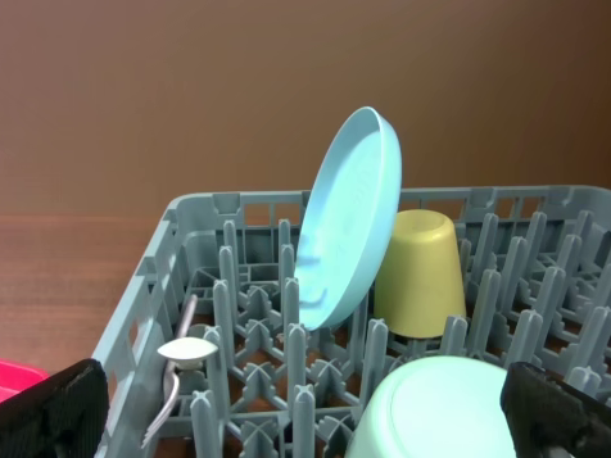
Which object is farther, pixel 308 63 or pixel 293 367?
pixel 308 63

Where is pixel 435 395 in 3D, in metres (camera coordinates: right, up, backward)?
(0.066, -0.084, -0.209)

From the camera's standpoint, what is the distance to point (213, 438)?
8.43 inches

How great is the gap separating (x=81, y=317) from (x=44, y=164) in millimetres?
310

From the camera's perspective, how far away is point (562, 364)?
1.127 feet

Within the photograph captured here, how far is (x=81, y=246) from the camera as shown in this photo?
1.812 feet

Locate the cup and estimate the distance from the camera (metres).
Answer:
(420,276), 0.311 metres

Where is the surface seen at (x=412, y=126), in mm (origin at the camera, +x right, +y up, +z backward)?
(150, 143, -580)

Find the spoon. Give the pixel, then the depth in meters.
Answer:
(184, 348), 0.220 meters

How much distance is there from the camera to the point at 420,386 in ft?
0.70

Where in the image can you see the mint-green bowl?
(438, 409)

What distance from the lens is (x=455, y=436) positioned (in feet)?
0.61

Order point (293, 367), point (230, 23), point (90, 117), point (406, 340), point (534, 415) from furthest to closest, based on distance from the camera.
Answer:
point (90, 117) → point (230, 23) → point (406, 340) → point (293, 367) → point (534, 415)

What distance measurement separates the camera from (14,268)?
1.641 ft

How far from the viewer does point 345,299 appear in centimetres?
27.4

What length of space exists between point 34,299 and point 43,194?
0.25 meters

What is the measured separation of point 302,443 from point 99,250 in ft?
1.39

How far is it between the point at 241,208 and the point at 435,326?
233 mm

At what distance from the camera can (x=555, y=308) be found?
0.38m

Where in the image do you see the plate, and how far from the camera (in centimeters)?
(347,218), 39.1 centimeters

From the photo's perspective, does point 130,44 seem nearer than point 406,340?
No
